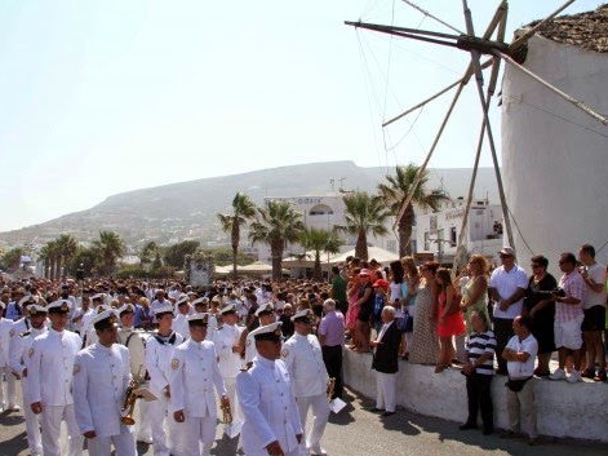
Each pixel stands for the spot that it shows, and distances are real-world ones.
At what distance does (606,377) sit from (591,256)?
65.3 inches

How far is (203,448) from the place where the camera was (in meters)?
8.20

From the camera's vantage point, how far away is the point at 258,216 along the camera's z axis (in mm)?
51384

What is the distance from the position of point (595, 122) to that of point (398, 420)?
708cm

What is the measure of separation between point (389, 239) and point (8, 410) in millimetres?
57834

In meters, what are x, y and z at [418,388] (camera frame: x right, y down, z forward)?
(1.87, 2.61, 11.11)

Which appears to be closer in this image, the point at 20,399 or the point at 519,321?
the point at 519,321

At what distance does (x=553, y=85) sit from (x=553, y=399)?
7.12m

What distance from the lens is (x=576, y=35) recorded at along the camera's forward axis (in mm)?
14179

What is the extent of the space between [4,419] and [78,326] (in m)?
4.60

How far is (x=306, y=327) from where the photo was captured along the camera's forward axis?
883 centimetres

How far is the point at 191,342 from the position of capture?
8.33 metres

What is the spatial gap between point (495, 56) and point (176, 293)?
49.4ft

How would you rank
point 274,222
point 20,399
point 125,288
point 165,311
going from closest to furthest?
1. point 165,311
2. point 20,399
3. point 125,288
4. point 274,222

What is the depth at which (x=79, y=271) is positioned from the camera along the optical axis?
26321mm

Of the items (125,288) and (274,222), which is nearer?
(125,288)

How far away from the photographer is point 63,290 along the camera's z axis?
26.3m

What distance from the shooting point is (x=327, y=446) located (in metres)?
9.41

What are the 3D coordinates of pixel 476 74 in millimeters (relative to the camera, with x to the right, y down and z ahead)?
(3634, -3226, 14279)

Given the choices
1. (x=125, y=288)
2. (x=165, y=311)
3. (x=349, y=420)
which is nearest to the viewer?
(x=165, y=311)

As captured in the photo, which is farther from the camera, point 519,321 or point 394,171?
point 394,171

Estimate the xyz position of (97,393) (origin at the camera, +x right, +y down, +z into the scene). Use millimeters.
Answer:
(-2138, 1711, 7139)

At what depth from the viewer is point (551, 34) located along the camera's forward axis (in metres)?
14.4
